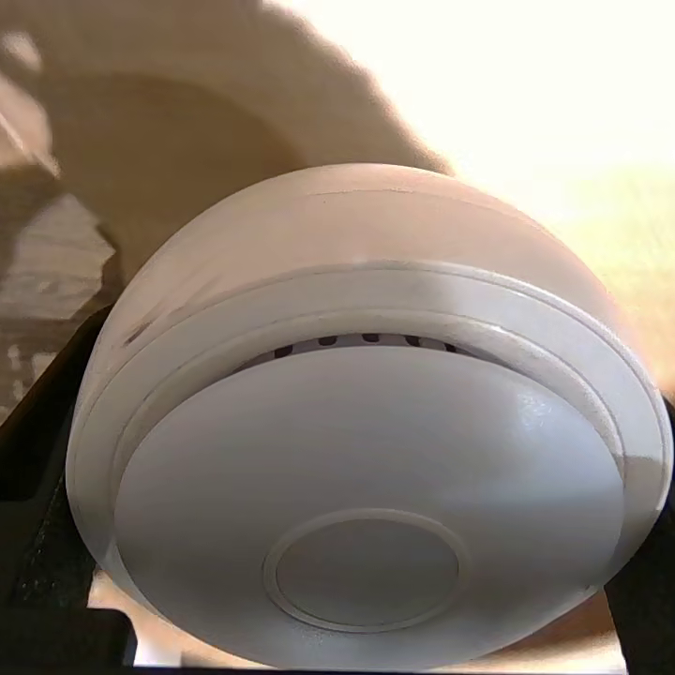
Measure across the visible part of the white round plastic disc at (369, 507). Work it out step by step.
Physical size ≈ 6.7 cm
Edges: (113, 507), (622, 507)
Size in the image = 622 - 113 = 509 px
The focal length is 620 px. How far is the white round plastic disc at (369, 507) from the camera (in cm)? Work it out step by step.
Depth = focal length × physical size / size in the image = 620 × 6.7 / 509 = 8.2 cm
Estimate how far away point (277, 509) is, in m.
0.077
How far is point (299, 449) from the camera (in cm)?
7.2
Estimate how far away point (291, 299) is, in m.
0.068
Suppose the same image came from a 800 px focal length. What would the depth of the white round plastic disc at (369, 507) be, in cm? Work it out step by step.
Depth = focal length × physical size / size in the image = 800 × 6.7 / 509 = 10.5 cm
